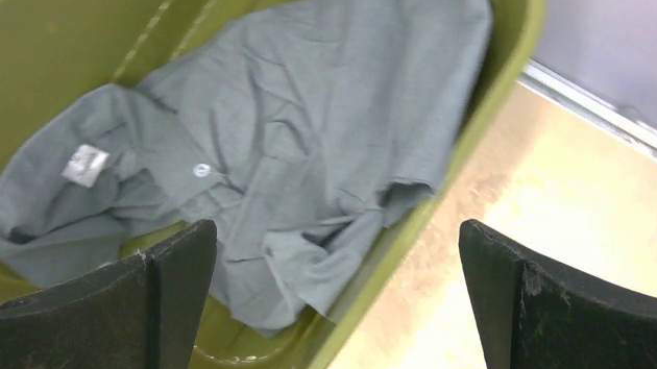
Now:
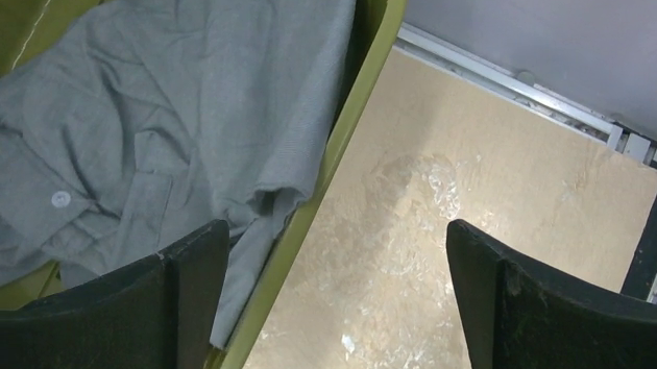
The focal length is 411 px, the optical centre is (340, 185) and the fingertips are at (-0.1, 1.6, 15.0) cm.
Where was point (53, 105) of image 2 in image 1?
[206, 92]
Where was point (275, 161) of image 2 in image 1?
[411, 160]
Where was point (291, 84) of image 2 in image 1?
[418, 97]
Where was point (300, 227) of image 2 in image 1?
[417, 221]
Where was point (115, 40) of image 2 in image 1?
[263, 42]
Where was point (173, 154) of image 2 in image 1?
[295, 145]
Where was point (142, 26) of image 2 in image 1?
[287, 33]
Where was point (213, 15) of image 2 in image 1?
[352, 29]
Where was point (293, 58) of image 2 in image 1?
[421, 75]
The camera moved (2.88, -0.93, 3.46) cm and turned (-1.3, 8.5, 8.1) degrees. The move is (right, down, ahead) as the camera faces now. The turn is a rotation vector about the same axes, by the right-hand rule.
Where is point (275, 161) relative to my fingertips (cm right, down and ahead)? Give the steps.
In image 1: (411, 160)
Lens distortion: small
With the camera's turn undone = (411, 160) rotated by (1.3, -8.5, -8.1) degrees = (345, 146)
Shift in x = 345 - 275 = 70 px
Pixels from centre = 345 - 340 = 5 px
Depth = (focal length * move right - pixels from centre * move ahead) / shift = (411 * 2.88 - 5 * 3.46) / 70 = (1183.68 - 17.3) / 70 = 1166.38 / 70 = 16.7 cm
Right of the camera = (x - centre x) * depth / focal length = (275 - 340) * 16.7 / 411 = -2.6 cm
Down from the camera = (y - centre y) * depth / focal length = (161 - 185) * 16.7 / 411 = -1.0 cm
Offset = (right, down, depth) - fingertips = (-2.6, -1.0, 16.7) - (-0.1, 1.6, 15.0) = (-2.5, -2.6, 1.7) cm
If I closed now, would that point be between the fingertips? no
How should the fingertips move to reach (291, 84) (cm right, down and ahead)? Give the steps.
In image 1: (418, 97)
Lens distortion: small
With the camera's turn undone = (418, 97) rotated by (1.3, -8.5, -8.1) degrees = (343, 83)
Shift in x = 343 - 291 = 52 px
Pixels from centre = 343 - 340 = 3 px
Depth = (focal length * move right - pixels from centre * move ahead) / shift = (411 * 2.88 - 3 * 3.46) / 52 = (1183.68 - 10.38) / 52 = 1173.3 / 52 = 22.6 cm
Right of the camera = (x - centre x) * depth / focal length = (291 - 340) * 22.6 / 411 = -2.7 cm
Down from the camera = (y - centre y) * depth / focal length = (84 - 185) * 22.6 / 411 = -5.6 cm
Offset = (right, down, depth) - fingertips = (-2.7, -5.6, 22.6) - (-0.1, 1.6, 15.0) = (-2.6, -7.2, 7.6) cm
If I closed now, would that point be between the fingertips? no
